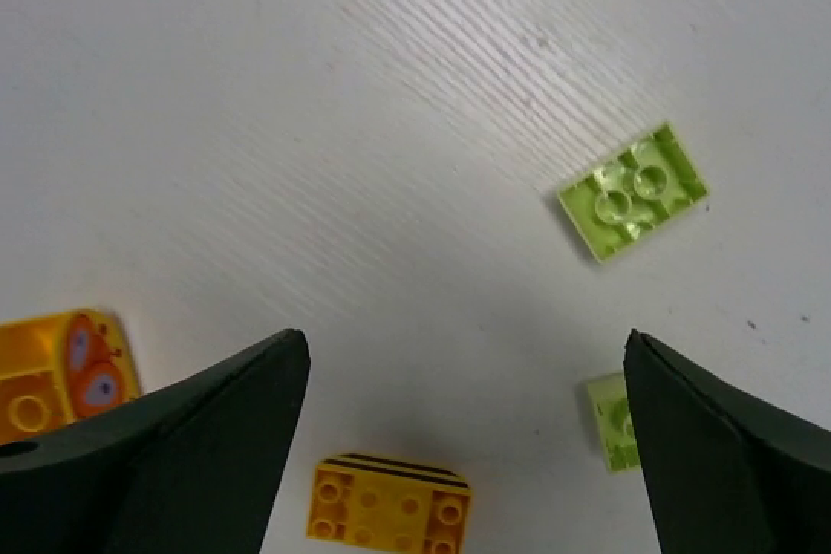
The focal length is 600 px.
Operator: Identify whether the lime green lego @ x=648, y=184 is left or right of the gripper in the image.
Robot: right
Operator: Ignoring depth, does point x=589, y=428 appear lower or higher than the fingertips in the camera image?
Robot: lower
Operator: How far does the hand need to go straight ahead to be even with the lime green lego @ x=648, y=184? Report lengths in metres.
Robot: 0.082 metres
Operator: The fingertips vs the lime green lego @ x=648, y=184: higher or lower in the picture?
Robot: lower
